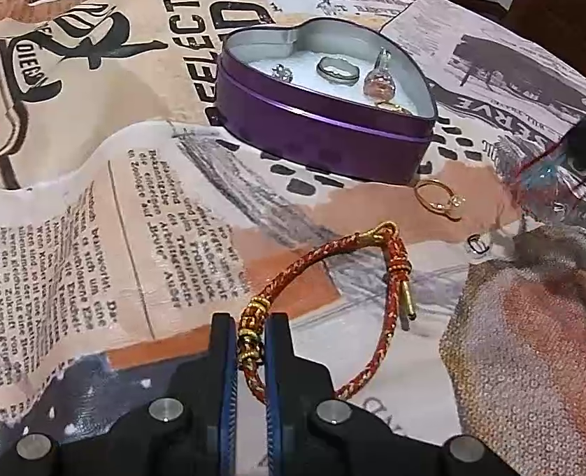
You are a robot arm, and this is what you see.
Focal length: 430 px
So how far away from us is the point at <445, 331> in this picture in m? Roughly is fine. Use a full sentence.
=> The point at <445, 331> is at a depth of 0.13 m.
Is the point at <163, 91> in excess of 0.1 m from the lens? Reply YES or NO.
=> YES
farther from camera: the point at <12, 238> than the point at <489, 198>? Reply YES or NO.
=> NO
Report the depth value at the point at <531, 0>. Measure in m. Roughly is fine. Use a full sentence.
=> The point at <531, 0> is at a depth of 1.63 m.
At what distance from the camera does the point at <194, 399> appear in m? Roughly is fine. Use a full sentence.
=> The depth of the point at <194, 399> is 0.08 m.
